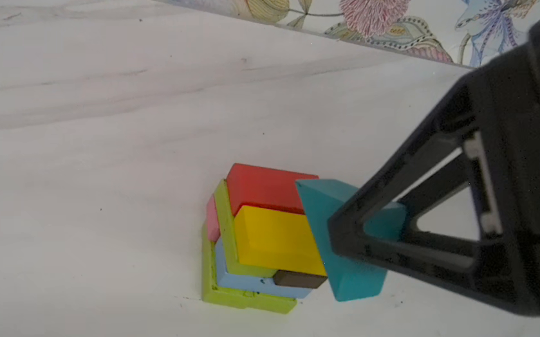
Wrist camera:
Input: Tell me the distance between the spot at pixel <158, 298> and the tower near <258, 242>. In meters, please.
Output: 0.075
Input: Tell me the distance between the spot at pixel <138, 200> and the spot at pixel <362, 227>. In meters, please.
Output: 0.174
Input: Tell me the distance between the spot at pixel <335, 142> and the spot at pixel <400, 270>. In meters, please.
Output: 0.290
